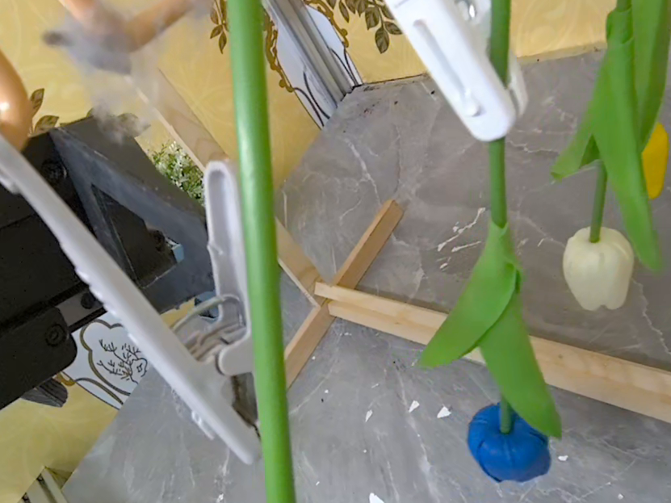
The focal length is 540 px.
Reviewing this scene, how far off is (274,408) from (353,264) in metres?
0.52

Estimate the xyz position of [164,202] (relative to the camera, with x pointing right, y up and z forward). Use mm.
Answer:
(-53, 14, 168)

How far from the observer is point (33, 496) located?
2.204ft

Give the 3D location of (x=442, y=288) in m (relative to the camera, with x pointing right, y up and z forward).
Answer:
(0.100, -0.036, 0.535)

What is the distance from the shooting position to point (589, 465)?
0.36m

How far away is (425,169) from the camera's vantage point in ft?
2.22

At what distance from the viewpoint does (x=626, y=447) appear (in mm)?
359

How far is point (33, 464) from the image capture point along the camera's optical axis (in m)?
0.70

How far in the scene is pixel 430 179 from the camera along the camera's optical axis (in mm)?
658

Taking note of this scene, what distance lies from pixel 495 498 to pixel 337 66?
72.4 cm

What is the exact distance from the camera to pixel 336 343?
1.834 ft

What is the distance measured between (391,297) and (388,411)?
0.13 metres

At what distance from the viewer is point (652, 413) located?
1.153ft

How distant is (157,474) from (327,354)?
231mm

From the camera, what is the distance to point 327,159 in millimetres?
821

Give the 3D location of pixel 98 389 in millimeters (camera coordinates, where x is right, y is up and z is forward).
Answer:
(-346, -187, 744)
